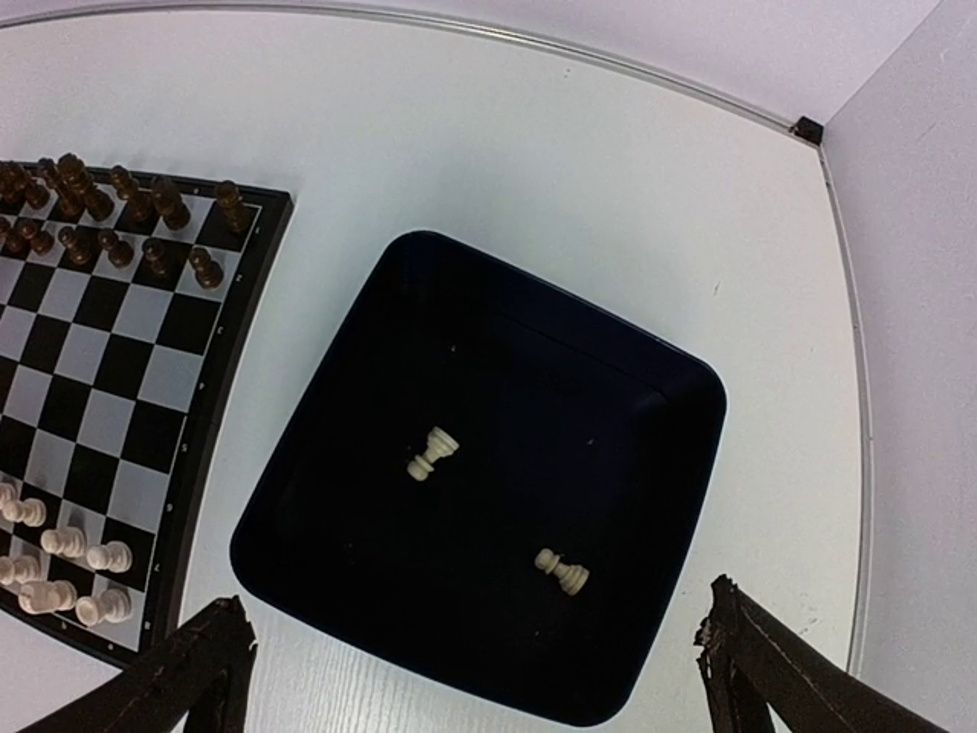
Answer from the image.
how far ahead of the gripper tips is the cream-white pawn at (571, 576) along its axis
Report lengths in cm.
Around 11.2 centimetres.
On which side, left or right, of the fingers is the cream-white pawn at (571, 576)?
Right.
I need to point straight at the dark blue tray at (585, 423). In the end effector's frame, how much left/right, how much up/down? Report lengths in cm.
6.2 centimetres right; 6.7 centimetres down.
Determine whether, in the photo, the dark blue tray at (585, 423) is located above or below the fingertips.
Above.
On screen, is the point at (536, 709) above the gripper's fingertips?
No.
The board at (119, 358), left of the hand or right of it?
Left.
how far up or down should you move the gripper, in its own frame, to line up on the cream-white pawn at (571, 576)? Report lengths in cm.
11.5 centimetres down.
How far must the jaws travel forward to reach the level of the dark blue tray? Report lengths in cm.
Around 18.1 centimetres.
